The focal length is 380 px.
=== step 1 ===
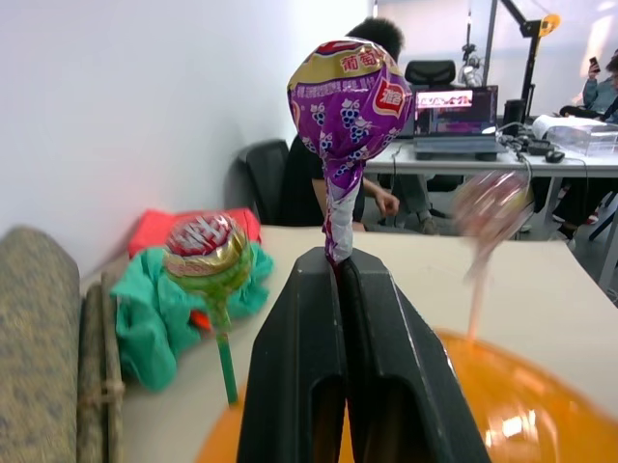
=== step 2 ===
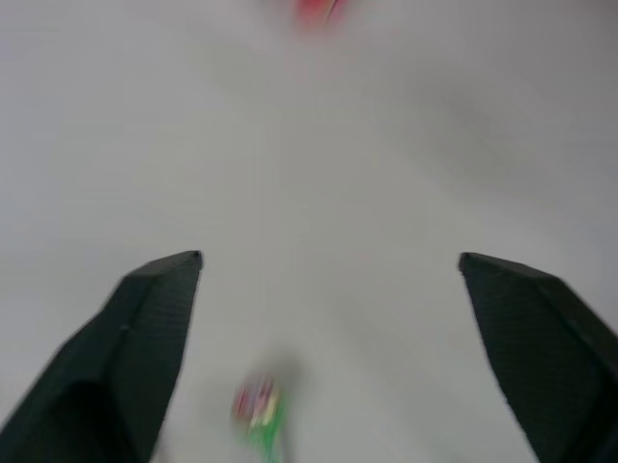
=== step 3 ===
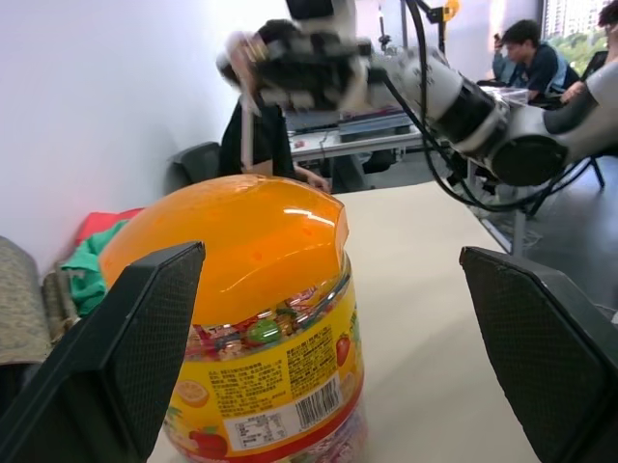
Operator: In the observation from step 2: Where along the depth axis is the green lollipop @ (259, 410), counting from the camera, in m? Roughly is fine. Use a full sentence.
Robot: The photo places the green lollipop @ (259, 410) at a depth of 0.16 meters.
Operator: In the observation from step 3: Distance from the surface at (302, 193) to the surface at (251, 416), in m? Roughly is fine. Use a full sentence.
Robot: Measured point to point, the surface at (251, 416) and the surface at (302, 193) are 0.12 meters apart.
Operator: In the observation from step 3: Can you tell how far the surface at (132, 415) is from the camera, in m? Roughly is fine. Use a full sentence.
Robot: The camera is separated from the surface at (132, 415) by 0.06 meters.
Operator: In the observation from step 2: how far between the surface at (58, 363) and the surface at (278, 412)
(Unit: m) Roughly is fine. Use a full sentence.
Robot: The real-world distance between the surface at (58, 363) and the surface at (278, 412) is approximately 0.12 meters.
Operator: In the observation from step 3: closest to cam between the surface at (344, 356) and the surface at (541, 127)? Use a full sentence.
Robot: Of the surface at (344, 356) and the surface at (541, 127), the one in front from the camera's view is the surface at (344, 356).
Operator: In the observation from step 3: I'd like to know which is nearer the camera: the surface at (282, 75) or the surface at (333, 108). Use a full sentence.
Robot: The surface at (282, 75) and the surface at (333, 108) differ in depth, and the closer of them is the surface at (282, 75).
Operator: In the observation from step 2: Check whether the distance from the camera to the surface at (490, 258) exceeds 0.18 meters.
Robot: No
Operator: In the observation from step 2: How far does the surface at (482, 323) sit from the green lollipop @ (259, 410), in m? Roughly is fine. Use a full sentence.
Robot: As the crow flies, the green lollipop @ (259, 410) to the surface at (482, 323) is 0.11 meters.
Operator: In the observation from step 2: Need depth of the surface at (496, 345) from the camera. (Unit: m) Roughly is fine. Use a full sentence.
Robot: Seen from the camera, the surface at (496, 345) lies at a depth of 0.08 meters.
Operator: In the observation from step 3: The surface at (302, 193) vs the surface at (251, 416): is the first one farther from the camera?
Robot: Yes
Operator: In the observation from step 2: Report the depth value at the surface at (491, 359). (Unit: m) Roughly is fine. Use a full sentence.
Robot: The distance between the lens and the surface at (491, 359) is 0.08 meters.
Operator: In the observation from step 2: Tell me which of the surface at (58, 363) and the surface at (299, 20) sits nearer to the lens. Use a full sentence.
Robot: When the surface at (58, 363) and the surface at (299, 20) are compared by distance to the camera, the closer is the surface at (58, 363).
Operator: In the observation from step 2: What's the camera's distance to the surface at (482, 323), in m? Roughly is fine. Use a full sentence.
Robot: Seen from the camera, the surface at (482, 323) lies at a depth of 0.09 meters.
